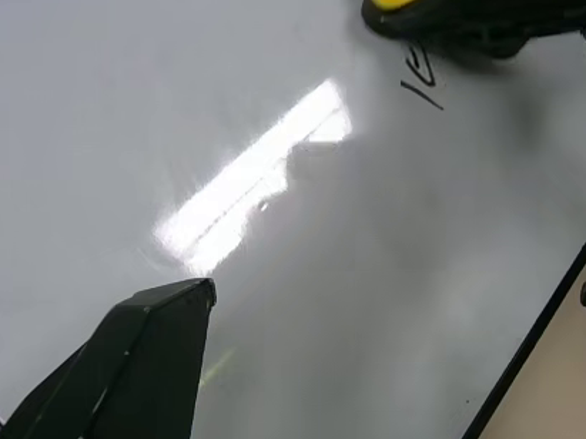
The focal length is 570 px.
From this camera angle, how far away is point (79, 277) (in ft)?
0.446

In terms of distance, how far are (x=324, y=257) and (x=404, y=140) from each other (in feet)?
0.169

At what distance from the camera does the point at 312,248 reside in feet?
0.523

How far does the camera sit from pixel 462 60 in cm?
20.0

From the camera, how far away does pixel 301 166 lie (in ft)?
0.549

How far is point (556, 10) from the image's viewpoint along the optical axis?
0.568ft

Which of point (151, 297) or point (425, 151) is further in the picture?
point (425, 151)

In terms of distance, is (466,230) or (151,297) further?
(466,230)

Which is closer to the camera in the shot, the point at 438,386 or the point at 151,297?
the point at 151,297

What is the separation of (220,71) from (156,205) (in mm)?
47

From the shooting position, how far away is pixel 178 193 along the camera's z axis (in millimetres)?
152

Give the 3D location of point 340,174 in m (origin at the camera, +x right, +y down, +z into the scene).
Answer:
(0.014, -0.013, 0.171)

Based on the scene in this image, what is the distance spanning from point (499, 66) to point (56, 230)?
15.9 cm

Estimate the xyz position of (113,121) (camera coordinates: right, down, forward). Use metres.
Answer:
(-0.046, -0.025, 0.153)

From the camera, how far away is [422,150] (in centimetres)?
18.4

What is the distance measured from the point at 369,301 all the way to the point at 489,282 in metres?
0.044

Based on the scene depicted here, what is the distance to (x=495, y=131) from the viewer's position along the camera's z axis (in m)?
0.196

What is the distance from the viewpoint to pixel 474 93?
0.650 ft

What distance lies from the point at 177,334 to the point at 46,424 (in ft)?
0.086

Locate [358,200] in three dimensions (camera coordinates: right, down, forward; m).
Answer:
(0.020, -0.006, 0.170)

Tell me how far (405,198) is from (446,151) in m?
0.026
